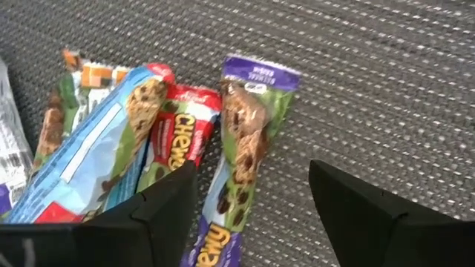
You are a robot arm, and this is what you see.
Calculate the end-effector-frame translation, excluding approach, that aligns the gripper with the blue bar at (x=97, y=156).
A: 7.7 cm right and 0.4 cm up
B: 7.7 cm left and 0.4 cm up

B

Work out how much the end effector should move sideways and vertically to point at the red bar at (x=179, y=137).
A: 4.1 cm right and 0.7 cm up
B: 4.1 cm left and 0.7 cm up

B

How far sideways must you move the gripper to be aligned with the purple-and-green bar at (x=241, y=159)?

0.8 cm left

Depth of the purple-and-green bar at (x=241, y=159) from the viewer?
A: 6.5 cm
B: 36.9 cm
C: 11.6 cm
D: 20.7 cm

C

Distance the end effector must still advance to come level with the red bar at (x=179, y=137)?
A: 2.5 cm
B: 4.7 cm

A

